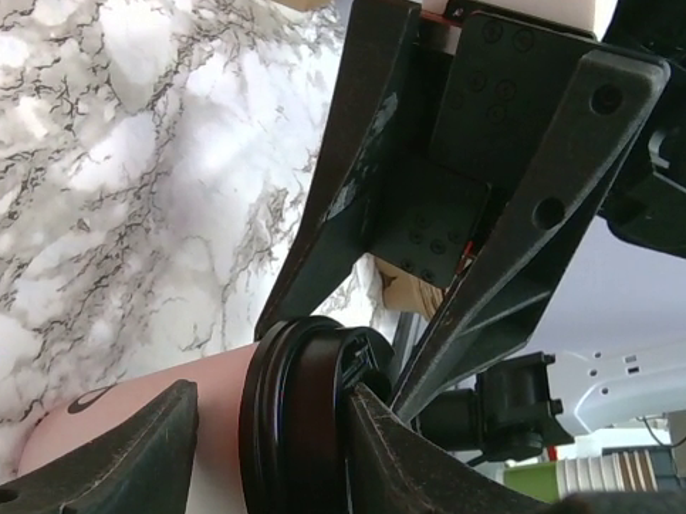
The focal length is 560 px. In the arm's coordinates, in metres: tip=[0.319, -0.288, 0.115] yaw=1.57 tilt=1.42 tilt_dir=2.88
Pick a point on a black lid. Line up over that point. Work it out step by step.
Black lid: at (303, 470)
Going straight down, the gripper lands at: (268, 397)
Error right in the picture ≈ -0.002 m
Error up in the picture ≈ -0.020 m
Picture right, in the arm's axes = (cos(yaw), sin(yaw)) = (cos(1.57), sin(1.57)) = (0.001, 1.000)
Picture up, in the arm's axes = (-sin(yaw), cos(yaw)) = (-1.000, 0.001)
Move = error right · picture right + error up · picture up = -0.002 · (0.001, 1.000) + (-0.020) · (-1.000, 0.001) = (0.020, -0.002) m
New position = tip + move = (0.319, -0.288) + (0.020, -0.002) = (0.339, -0.290) m
Length of the move = √(0.020² + (-0.002)²) = 0.02010 m
Lined up to begin with (within 0.02 m)? 0.02010 ≥ 0.02, so no
